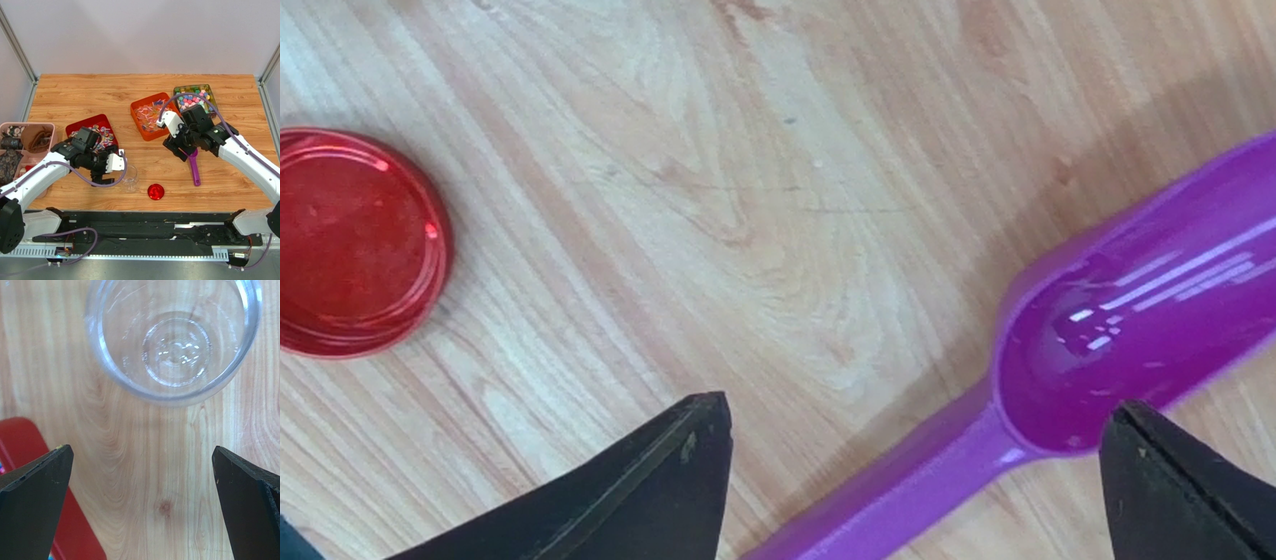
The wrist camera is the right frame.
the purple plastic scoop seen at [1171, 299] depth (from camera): 27.4 centimeters
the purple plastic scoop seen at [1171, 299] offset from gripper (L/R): right by 7.6 centimeters
